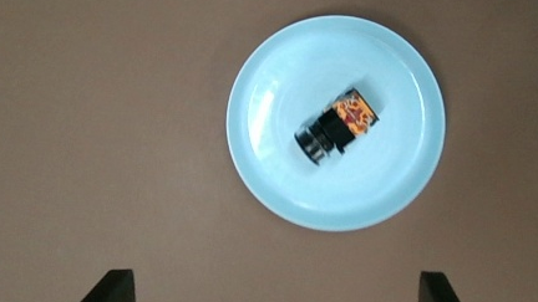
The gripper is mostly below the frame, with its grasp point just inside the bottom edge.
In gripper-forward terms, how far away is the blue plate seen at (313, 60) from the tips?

~26.0 centimetres

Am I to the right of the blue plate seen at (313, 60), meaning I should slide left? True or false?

False

